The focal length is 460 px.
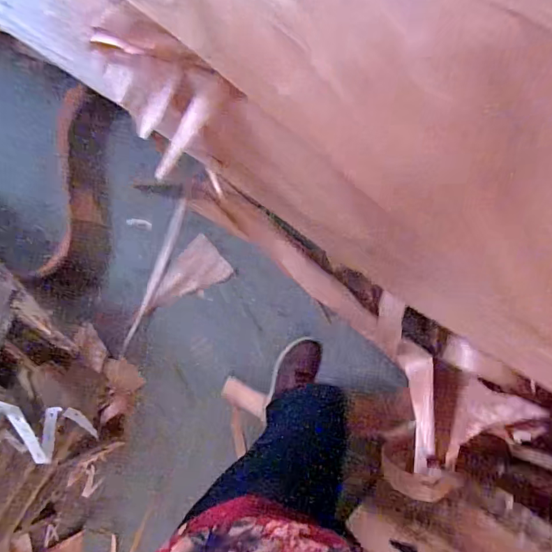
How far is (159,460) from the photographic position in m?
1.12

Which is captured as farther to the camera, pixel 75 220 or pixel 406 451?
pixel 75 220

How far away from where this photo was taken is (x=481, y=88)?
0.89 metres

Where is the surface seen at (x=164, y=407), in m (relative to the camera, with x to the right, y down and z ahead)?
(-0.297, 0.353, 1.142)

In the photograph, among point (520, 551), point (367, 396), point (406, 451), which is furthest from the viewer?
point (367, 396)

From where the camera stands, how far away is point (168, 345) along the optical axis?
116.5 centimetres

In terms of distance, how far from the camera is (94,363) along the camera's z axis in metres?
1.13

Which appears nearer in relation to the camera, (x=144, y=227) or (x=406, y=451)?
(x=406, y=451)

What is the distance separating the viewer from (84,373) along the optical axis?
1115mm

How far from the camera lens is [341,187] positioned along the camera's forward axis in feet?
3.33

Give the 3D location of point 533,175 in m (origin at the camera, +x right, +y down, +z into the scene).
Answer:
(0.452, -0.164, 0.916)

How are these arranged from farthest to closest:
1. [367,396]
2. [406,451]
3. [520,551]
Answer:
[367,396] > [406,451] > [520,551]

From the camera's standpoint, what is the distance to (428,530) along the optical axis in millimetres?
899

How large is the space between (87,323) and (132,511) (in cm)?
51.1

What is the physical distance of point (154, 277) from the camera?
3.919 ft

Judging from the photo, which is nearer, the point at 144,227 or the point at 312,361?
the point at 312,361

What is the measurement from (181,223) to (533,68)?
0.77 meters

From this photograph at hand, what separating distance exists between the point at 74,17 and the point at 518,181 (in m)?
0.87

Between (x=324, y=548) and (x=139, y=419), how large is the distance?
0.87 meters

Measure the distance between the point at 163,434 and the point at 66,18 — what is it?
36.48 inches

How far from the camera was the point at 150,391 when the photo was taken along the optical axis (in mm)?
1144

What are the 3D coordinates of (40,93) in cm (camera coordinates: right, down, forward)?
(-67.9, -50.0, 134.7)

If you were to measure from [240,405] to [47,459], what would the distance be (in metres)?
0.66
